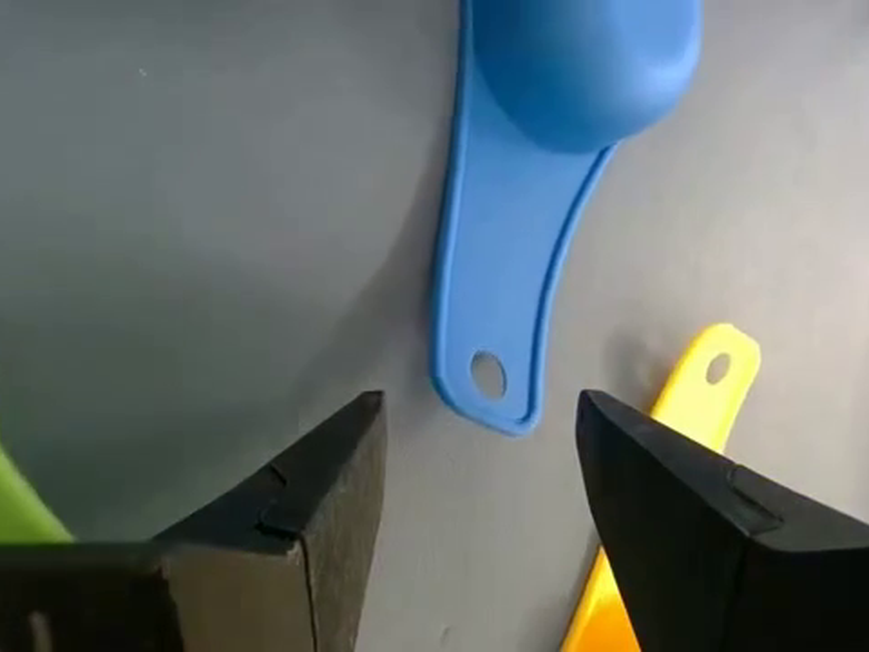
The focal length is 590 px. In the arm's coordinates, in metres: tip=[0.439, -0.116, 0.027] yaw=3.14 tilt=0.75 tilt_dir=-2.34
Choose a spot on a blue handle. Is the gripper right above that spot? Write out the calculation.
Blue handle: at (498, 272)
Spot straight below the gripper: (431, 422)
Offset right in the picture ≈ 0.016 m
Offset up in the picture ≈ 0.035 m
Picture right, in the arm's axes = (cos(yaw), sin(yaw)) = (cos(3.14), sin(3.14)) = (-1.000, 0.002)
Picture up, in the arm's axes = (-sin(yaw), cos(yaw)) = (-0.002, -1.000)
Move = offset right × picture right + offset up × picture up = 0.016 × (-1.000, 0.002) + 0.035 × (-0.002, -1.000) = (-0.016, -0.035) m
Goal = tip + move = (0.439, -0.116) + (-0.016, -0.035) = (0.423, -0.151) m
Distance to move = √((-0.016)² + (-0.035)²) = 0.038 m
Lined up (within 0.02 m)? 0.038 ≥ 0.02, so no
